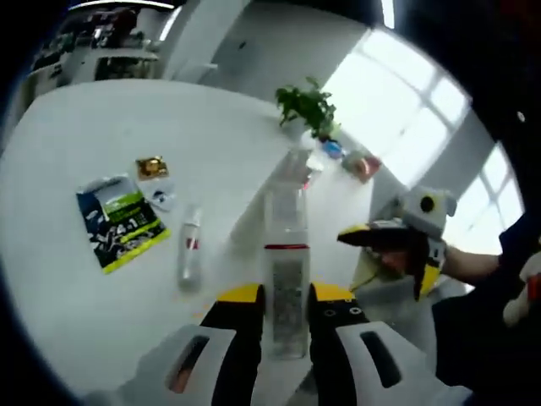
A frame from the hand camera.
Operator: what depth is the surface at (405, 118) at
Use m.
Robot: 1.671m
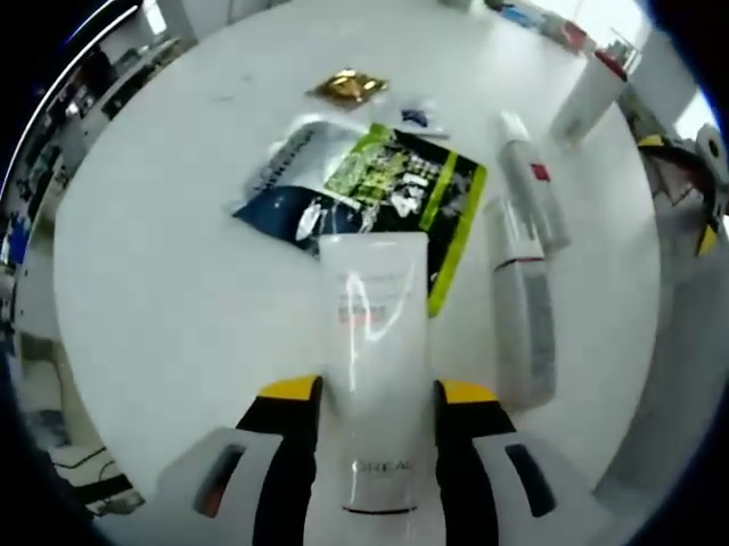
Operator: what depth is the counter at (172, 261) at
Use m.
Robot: 0.142m
